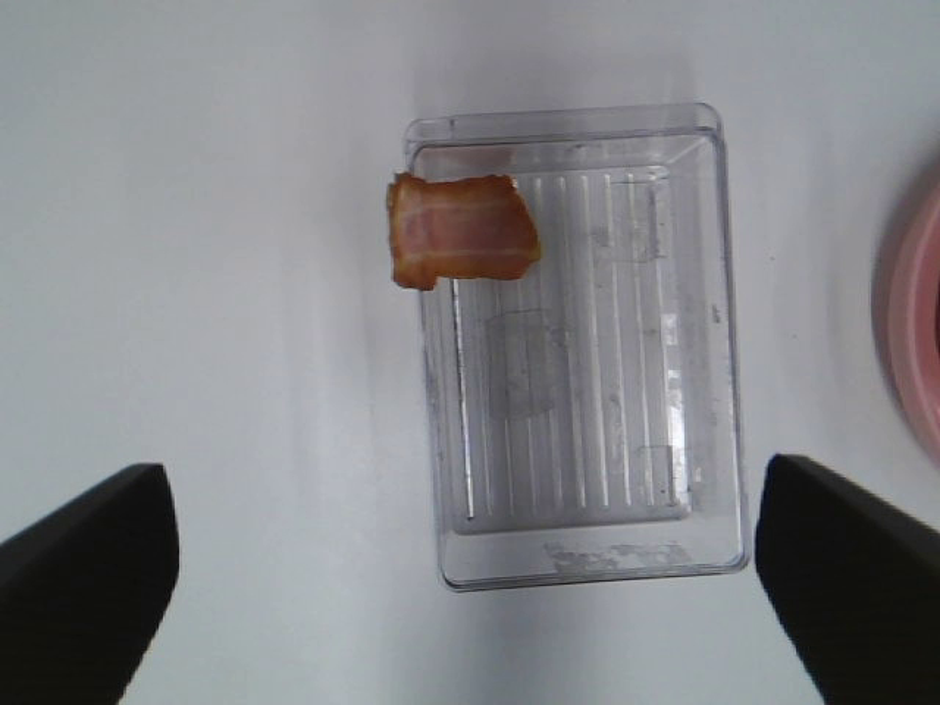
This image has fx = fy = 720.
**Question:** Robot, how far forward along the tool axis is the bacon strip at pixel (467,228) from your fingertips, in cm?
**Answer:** About 23.5cm.

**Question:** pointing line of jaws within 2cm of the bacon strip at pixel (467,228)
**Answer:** yes

